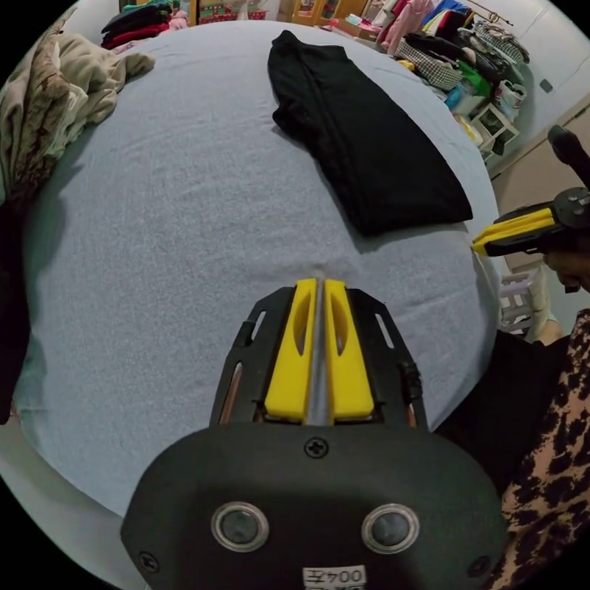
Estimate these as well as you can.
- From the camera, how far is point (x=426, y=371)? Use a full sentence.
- In this image, the depth of point (x=426, y=371) is roughly 182 mm.
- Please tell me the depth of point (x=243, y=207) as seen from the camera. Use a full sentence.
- Seen from the camera, point (x=243, y=207) lies at a depth of 184 mm.
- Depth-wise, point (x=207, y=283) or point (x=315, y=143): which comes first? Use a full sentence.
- In the comparison between point (x=207, y=283) and point (x=315, y=143), the closer to the camera is point (x=207, y=283).
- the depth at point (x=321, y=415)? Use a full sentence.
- Looking through the camera, point (x=321, y=415) is about 160 mm away.
